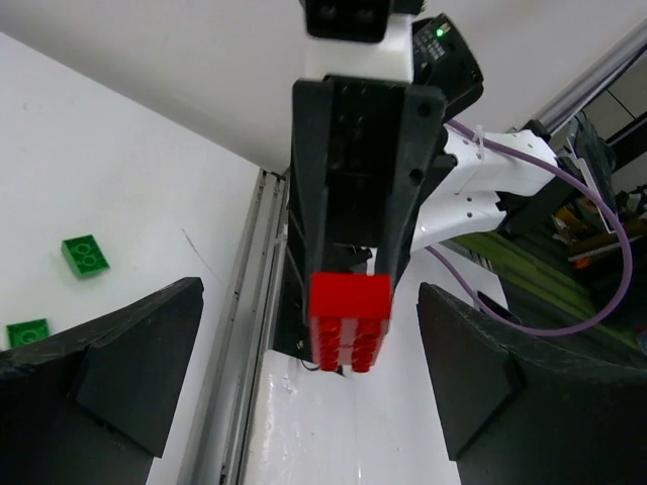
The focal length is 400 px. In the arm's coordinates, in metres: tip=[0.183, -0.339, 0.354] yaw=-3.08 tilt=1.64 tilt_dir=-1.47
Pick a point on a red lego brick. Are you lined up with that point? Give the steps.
Red lego brick: at (349, 321)
Going straight down, the gripper lands at: (123, 484)
Offset right in the picture ~ 0.021 m
Offset up in the picture ~ -0.005 m, ignoring height (the point only appears above the landing spot because of the viewpoint)
Picture right, in the arm's axes = (cos(yaw), sin(yaw)) = (cos(-3.08), sin(-3.08)) = (-0.998, -0.062)
Picture up, in the arm's axes = (-sin(yaw), cos(yaw)) = (0.062, -0.998)
Move = offset right * picture right + offset up * picture up = 0.021 * (-0.998, -0.062) + (-0.005) * (0.062, -0.998) = (-0.021, 0.004) m
Target = tip + move = (0.183, -0.339) + (-0.021, 0.004) = (0.162, -0.335) m
Length of the move = sqrt((-0.021)**2 + 0.004**2) = 0.021 m
Lined up (within 0.02 m)? 0.021 >= 0.02, so no
